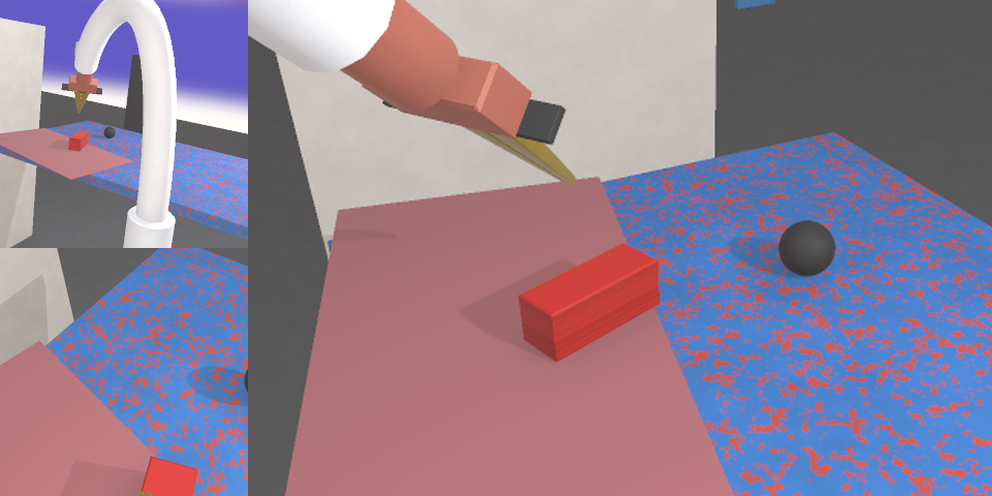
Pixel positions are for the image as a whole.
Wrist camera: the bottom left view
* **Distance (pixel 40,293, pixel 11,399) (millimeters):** 468
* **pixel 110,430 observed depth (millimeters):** 323
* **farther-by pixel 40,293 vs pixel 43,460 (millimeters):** 455
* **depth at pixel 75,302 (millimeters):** 1441
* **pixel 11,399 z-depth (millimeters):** 349
